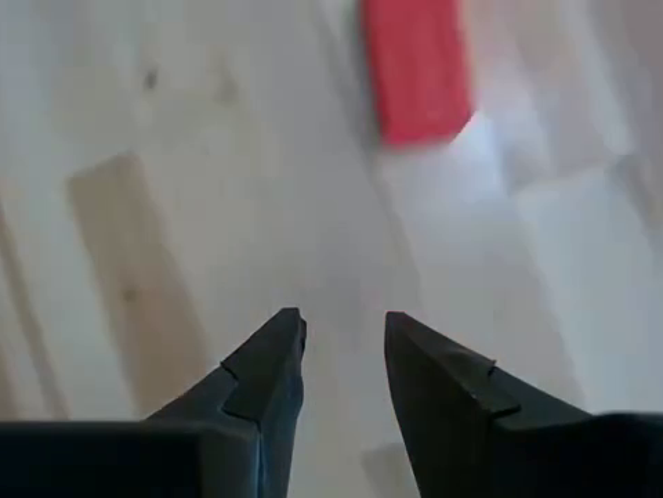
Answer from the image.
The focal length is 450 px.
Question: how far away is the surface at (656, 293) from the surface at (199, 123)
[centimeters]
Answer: 18.7 centimeters.

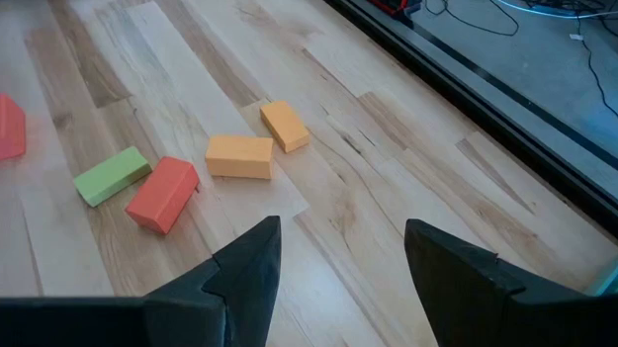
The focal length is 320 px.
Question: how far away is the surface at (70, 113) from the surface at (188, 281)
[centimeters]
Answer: 39.1 centimeters.

